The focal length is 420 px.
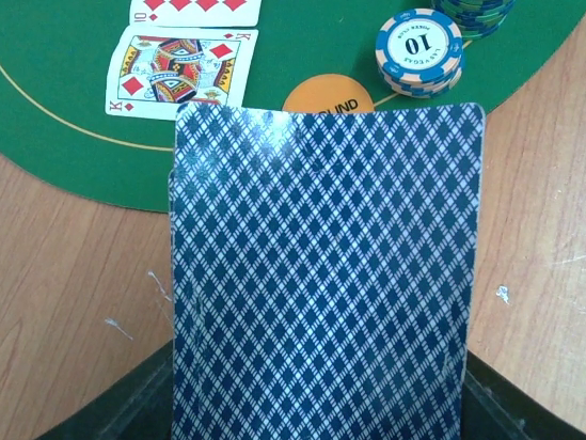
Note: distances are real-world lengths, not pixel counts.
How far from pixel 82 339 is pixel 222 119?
189mm

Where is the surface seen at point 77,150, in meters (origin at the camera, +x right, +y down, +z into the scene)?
(-0.126, -0.041, 0.246)

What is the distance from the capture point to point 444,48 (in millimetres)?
189

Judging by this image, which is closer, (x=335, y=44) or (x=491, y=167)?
(x=491, y=167)

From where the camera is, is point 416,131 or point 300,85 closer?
point 416,131

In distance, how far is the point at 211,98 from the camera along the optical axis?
0.23 m

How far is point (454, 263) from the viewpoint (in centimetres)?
7.4

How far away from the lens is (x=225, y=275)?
80mm

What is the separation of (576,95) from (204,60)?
0.20m

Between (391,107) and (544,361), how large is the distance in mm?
137

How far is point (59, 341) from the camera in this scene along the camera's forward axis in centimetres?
22.2

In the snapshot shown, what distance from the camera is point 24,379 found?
221 mm

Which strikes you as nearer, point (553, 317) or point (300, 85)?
point (553, 317)

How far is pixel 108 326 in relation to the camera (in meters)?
0.22

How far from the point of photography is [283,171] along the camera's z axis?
0.08m

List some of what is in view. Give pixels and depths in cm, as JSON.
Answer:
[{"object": "orange chip", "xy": [329, 95], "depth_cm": 21.7}, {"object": "king", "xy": [179, 73], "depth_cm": 23.9}]

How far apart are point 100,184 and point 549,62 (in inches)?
9.75

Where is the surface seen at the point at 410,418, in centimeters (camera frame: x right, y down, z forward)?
(2.2, 3.7, 7.7)
